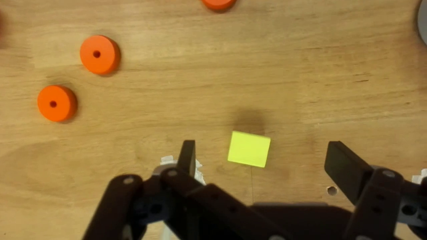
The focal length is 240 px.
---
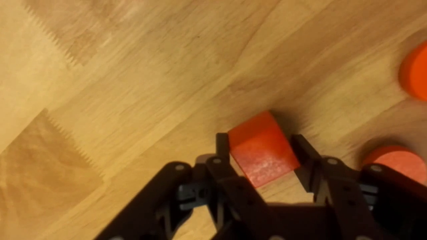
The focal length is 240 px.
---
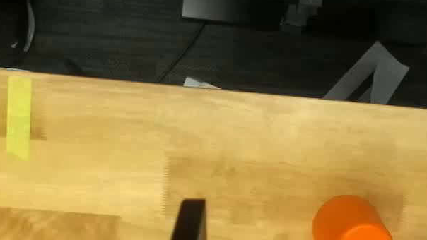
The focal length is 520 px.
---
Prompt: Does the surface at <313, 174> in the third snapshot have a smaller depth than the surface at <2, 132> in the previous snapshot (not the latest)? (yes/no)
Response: no

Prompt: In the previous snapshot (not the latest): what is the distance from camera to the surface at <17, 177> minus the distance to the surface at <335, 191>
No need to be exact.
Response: 0.13 meters

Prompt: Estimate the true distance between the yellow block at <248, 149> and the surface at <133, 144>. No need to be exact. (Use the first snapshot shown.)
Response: 0.12 meters

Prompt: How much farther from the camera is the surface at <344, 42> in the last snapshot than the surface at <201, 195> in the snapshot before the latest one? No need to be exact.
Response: 1.22 meters

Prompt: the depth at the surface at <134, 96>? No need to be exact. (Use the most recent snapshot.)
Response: 0.57 meters

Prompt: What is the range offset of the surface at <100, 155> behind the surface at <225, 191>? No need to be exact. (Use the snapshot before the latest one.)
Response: 0.11 meters

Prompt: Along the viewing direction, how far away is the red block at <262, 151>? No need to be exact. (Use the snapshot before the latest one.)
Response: 0.15 meters

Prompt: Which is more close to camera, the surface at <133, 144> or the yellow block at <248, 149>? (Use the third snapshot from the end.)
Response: the yellow block at <248, 149>

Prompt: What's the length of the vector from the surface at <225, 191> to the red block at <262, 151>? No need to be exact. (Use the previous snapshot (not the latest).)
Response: 0.06 meters

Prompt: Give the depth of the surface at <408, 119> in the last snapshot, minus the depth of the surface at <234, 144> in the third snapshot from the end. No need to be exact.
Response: 0.34 meters

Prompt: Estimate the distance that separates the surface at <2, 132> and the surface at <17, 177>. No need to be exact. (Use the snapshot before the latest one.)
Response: 0.04 meters

